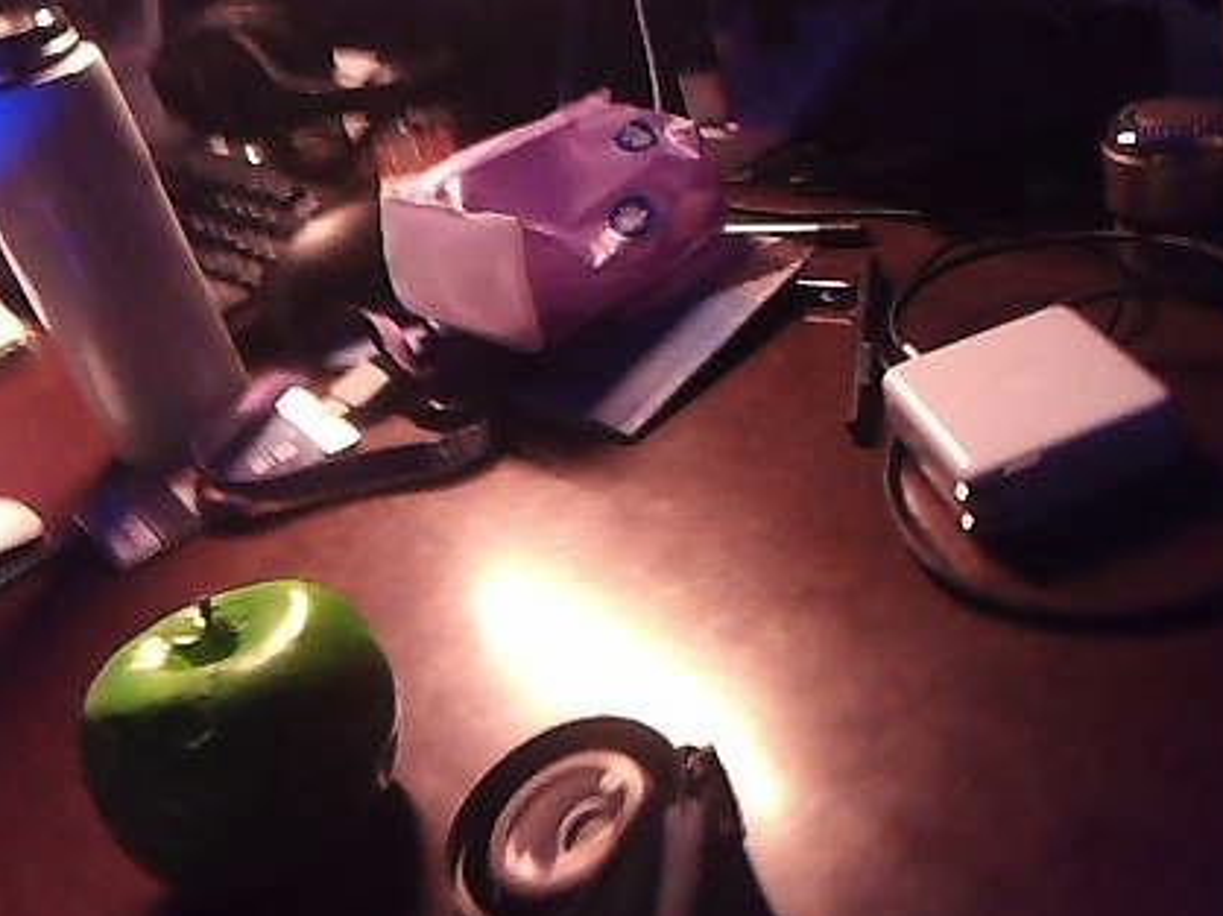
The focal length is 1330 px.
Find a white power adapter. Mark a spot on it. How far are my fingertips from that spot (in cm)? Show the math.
Where the fingertips would meet: pixel (682, 815), depth ≈ 9.6 cm
White power adapter: pixel (1028, 417), depth ≈ 44.7 cm
Forward = object depth - fingertip depth = 44.7 - 9.6 = 35.1 cm
Right of the fingertips ≈ 8.3 cm
Down from the fingertips ≈ 0.3 cm
Straight-line distance = √(forward² + right² + down²) = √(35.1² + 8.3² + 0.3²) = 36.1 cm
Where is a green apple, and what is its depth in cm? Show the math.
Position in the image: (241, 718)
Edge pixels: (179, 609), (304, 860)
Apparent size = √((304 - 179)² + (860 - 609)²) = 280 px
Real size ≈ 7.7 cm
Distance = focal length · real size / apparent size = 1330 · 7.7 / 280 = 36.6 cm
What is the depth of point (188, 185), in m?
0.859
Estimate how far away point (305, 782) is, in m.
0.348
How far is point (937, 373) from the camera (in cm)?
48.1
